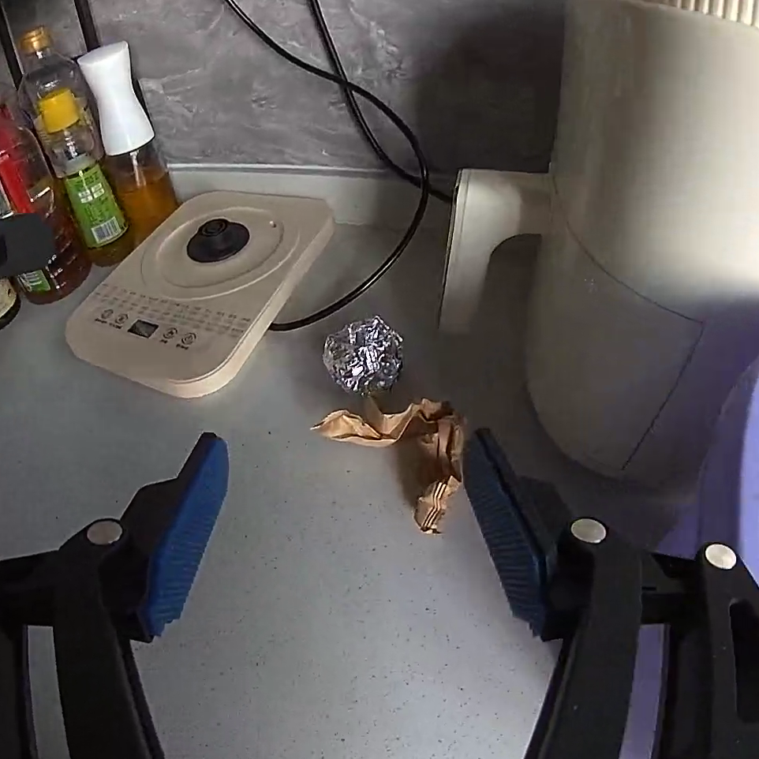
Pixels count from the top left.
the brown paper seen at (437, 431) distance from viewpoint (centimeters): 26
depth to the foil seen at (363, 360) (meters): 0.29
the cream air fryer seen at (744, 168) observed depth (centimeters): 11
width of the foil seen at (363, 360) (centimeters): 5
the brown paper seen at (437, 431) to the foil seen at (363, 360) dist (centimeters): 6
